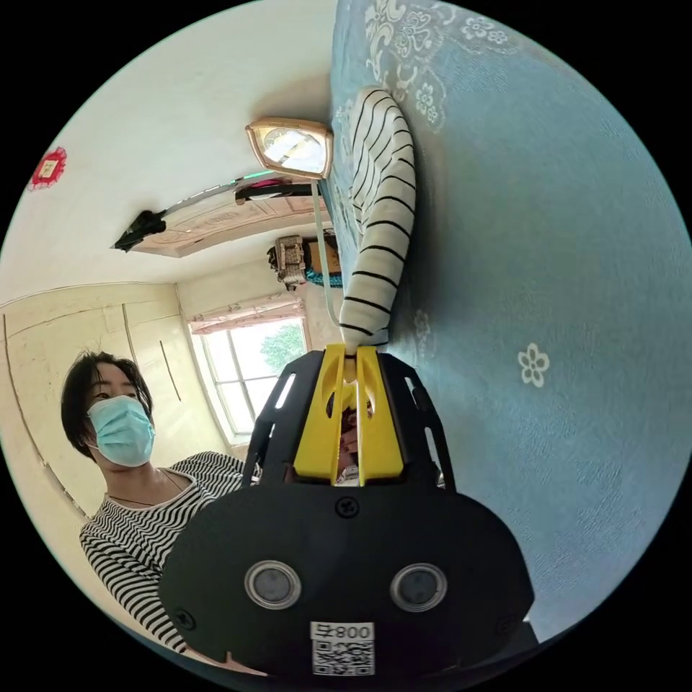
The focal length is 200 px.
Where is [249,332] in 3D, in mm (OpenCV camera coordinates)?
(-2097, -453, 3963)

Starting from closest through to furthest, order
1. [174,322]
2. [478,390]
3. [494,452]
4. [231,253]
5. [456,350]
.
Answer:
[494,452]
[478,390]
[456,350]
[231,253]
[174,322]

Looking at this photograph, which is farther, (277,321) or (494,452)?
(277,321)

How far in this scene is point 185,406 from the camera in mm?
3379

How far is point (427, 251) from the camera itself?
222 millimetres

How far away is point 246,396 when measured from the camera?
4.438 metres

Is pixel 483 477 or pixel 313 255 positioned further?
pixel 313 255

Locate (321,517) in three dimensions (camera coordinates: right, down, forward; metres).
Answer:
(-0.007, 0.043, 0.042)

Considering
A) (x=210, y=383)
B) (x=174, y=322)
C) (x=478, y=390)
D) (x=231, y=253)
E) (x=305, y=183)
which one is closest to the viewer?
(x=478, y=390)

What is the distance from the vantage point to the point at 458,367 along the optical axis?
20.0 cm

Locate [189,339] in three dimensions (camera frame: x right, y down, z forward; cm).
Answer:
(-350.4, -32.6, 361.4)

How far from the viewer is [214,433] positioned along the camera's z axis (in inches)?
163.30

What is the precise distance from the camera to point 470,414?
181 mm

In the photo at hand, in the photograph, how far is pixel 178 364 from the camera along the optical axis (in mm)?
3352

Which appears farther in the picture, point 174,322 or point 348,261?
point 174,322

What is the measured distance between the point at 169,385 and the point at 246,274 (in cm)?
271.8

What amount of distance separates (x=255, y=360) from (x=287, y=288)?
1.853 m

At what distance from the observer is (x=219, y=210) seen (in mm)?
1352

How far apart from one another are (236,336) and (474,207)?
459.2 cm

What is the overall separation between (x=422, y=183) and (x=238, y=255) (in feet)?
12.261

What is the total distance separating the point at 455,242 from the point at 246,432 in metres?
5.916

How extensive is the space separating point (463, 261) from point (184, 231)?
8.739 feet

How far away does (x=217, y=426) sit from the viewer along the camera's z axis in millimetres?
4307
